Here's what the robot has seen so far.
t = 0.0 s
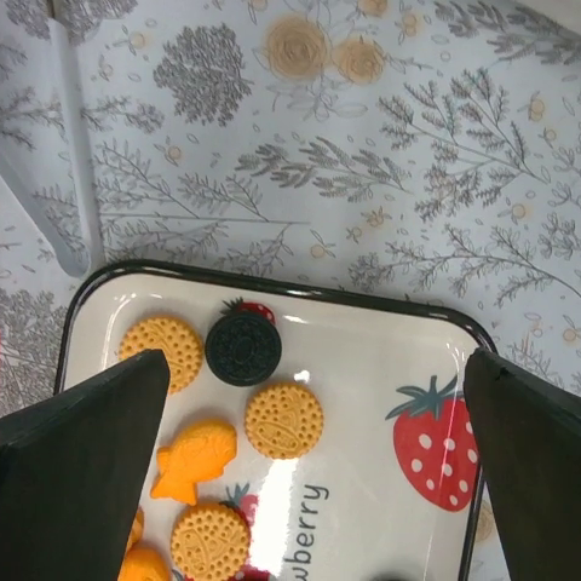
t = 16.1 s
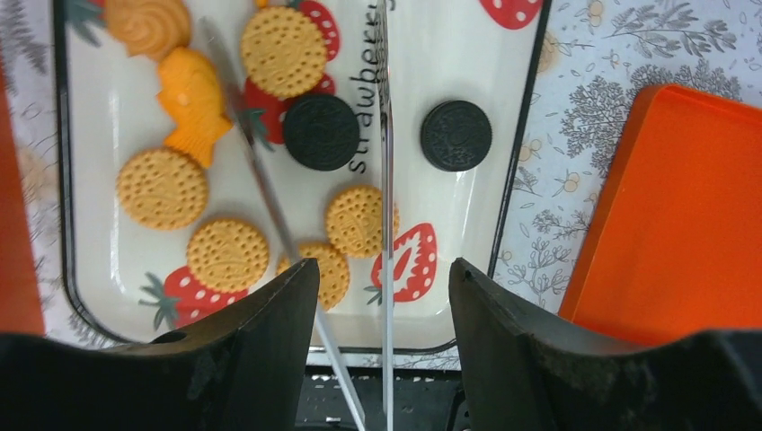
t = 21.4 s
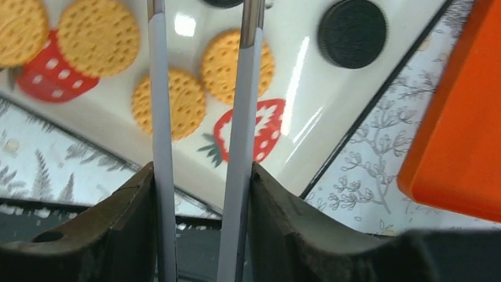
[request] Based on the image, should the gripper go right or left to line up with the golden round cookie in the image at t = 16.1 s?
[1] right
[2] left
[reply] 2
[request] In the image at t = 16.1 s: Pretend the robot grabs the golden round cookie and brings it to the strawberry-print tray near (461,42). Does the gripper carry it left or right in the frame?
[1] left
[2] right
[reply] 2
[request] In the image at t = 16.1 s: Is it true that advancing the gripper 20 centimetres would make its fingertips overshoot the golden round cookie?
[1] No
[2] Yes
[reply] 2
